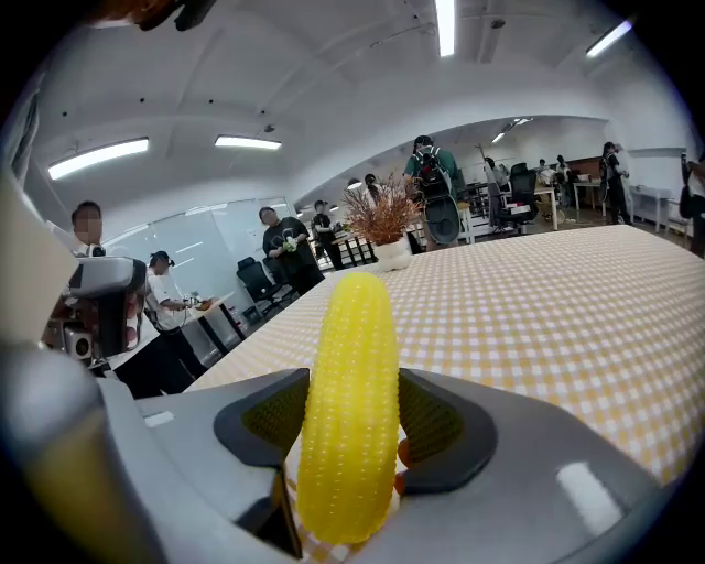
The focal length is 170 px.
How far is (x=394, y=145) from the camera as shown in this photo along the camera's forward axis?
2539mm

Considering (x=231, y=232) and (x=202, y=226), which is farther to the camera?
(x=231, y=232)

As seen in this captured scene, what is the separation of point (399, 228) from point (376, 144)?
3.456 meters

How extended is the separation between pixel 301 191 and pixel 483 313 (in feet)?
15.277

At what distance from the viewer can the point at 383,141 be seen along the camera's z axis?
2577 millimetres

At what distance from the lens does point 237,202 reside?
2800 millimetres

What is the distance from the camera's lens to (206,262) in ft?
7.446

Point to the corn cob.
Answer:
(348, 408)

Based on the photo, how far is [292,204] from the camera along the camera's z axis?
4.050m

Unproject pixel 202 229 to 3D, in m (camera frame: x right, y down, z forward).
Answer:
(-2.588, -0.951, 2.224)

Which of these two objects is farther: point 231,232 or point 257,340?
point 231,232

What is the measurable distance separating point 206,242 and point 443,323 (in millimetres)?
3435

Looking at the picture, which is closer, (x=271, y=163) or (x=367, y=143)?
(x=367, y=143)

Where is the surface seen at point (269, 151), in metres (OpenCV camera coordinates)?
(-2.077, -3.361, 3.276)

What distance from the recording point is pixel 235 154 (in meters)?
2.568

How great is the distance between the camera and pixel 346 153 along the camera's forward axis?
9.759 feet

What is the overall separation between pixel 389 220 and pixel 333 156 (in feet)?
12.628

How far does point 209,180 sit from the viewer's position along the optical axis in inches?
90.22
